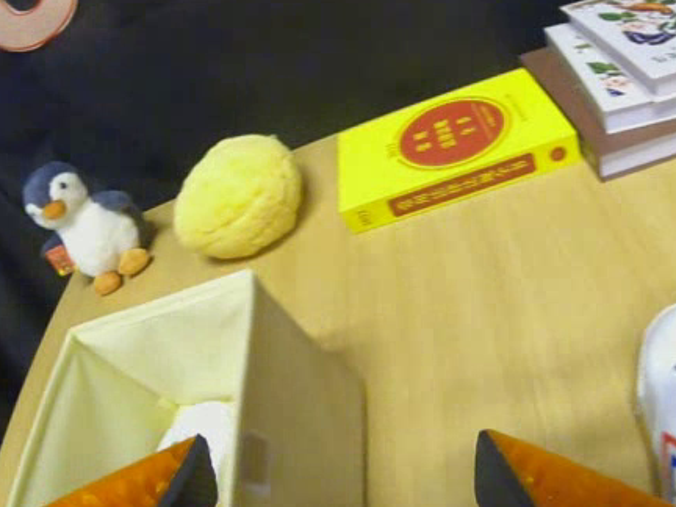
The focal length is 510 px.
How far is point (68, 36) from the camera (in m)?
0.74
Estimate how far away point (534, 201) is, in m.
0.48
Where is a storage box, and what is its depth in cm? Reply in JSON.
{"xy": [199, 346], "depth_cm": 36.6}
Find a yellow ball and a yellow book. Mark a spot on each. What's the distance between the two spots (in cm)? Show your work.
Yellow ball: at (240, 190), depth ≈ 55.5 cm
Yellow book: at (484, 135), depth ≈ 53.1 cm
Gap in the image plane ≈ 27.4 cm
Depth gap = 55.5 - 53.1 = 2.4 cm
Distance = √(gap in the image plane² + depth gap²) = √(27.4² + 2.4²) = 27.5 cm
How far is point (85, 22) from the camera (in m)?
0.72
